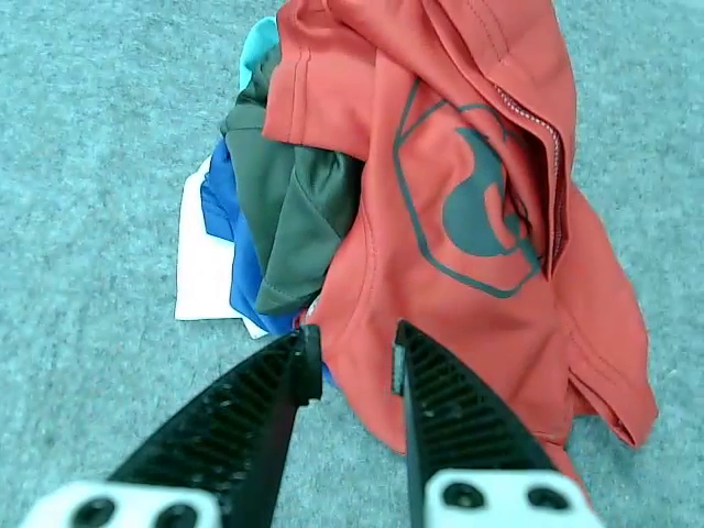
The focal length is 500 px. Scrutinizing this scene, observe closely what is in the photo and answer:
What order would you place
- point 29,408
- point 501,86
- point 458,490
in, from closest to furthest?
point 458,490 → point 501,86 → point 29,408

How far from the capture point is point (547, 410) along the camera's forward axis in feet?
0.79

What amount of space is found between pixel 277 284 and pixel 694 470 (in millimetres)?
257

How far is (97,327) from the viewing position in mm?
285

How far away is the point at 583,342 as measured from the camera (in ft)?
0.86

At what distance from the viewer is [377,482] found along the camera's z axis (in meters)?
0.27

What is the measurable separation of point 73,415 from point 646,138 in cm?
40.6

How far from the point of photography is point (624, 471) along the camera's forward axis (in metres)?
0.28

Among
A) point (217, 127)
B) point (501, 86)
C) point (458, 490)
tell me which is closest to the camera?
point (458, 490)

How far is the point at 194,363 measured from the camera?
0.925ft

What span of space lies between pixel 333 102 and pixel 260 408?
17.3 centimetres

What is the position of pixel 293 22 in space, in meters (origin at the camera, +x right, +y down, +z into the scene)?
(-0.024, -0.120, 0.257)

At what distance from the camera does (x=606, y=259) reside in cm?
28.4

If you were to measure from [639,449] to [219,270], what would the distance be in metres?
0.26

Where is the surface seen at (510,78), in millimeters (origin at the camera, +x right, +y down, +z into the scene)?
(75, -78, 220)

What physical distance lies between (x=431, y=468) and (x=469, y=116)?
6.97 inches

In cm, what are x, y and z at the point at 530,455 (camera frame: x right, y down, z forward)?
(3.2, 3.3, 8.4)

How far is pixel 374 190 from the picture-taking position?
220 millimetres

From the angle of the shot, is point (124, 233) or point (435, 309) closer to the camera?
point (435, 309)

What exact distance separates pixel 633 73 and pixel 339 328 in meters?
0.31

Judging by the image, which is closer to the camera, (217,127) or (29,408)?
(29,408)

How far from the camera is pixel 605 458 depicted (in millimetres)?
280

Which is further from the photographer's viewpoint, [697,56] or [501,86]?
[697,56]
